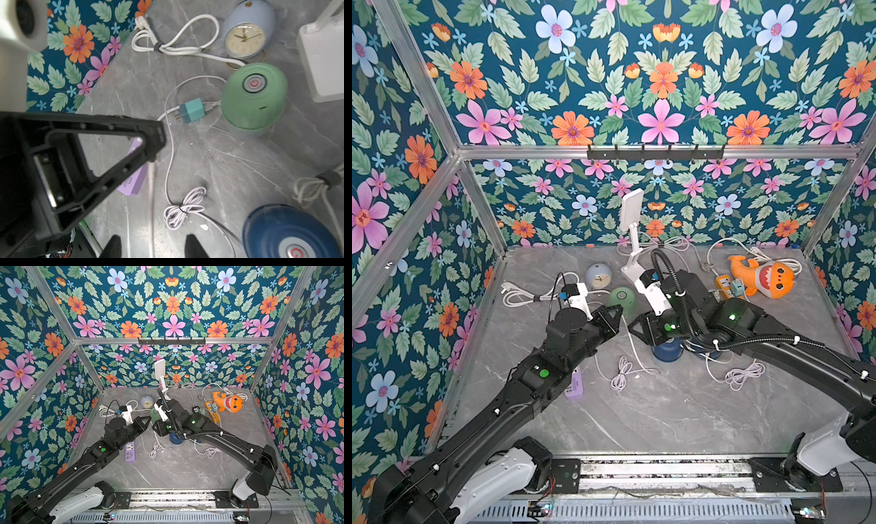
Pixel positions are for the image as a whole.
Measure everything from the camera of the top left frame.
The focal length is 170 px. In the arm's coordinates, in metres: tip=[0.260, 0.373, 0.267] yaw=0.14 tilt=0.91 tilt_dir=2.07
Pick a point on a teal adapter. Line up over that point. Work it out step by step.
Teal adapter: at (192, 110)
Going straight down, the gripper lands at: (206, 227)
Offset right in the picture ≈ 0.002 m
Offset up in the picture ≈ 0.203 m
Picture right, in the arm's axes = (cos(yaw), sin(yaw)) = (cos(0.14), sin(0.14)) = (0.990, 0.140)
Picture up, in the arm's axes = (-sin(yaw), cos(yaw)) = (-0.140, 0.990)
Move = offset right * picture right + offset up * picture up = 0.002 * (0.990, 0.140) + 0.203 * (-0.140, 0.990) = (-0.026, 0.201) m
New position = tip + move = (0.260, 0.373) + (-0.026, 0.201) = (0.234, 0.574) m
Distance to move = sqrt((-0.026)^2 + 0.201^2) = 0.203 m
Lined up before the move (within 0.02 m)? 0.203 >= 0.02, so no
